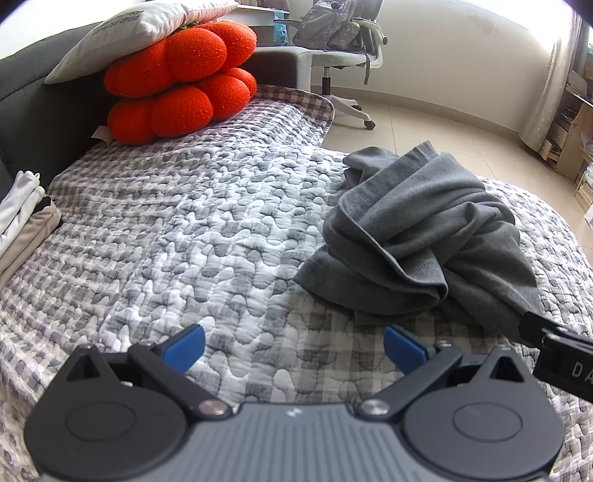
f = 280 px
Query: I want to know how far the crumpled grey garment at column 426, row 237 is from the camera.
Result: 18.8 cm.
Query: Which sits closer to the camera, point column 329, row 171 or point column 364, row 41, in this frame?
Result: Point column 329, row 171.
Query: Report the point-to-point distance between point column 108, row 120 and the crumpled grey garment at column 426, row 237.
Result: 69.6 cm.
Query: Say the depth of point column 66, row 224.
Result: 34.2 cm.
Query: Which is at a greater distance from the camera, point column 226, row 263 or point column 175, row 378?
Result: Point column 226, row 263.
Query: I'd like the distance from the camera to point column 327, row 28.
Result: 106.9 cm.
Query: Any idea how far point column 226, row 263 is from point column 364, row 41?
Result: 155.1 cm.
